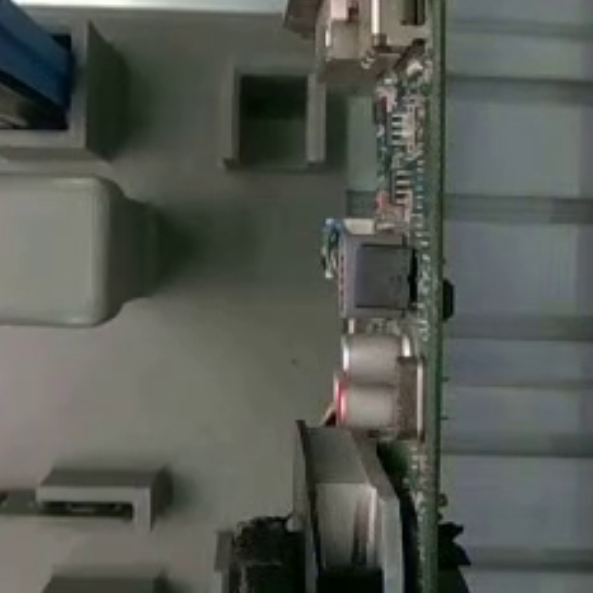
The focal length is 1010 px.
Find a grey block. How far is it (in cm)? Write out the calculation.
Position in the image: (59, 245)
Opposite edges: (59, 179), (59, 324)
Size in the image = 324 - 179 = 145 px
Real size ≈ 2.8 cm
Depth = focal length * real size / size in the image = 1010 * 2.8 / 145 = 19.5 cm
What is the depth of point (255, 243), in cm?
33.2
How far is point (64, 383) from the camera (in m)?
0.33
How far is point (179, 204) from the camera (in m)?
0.33
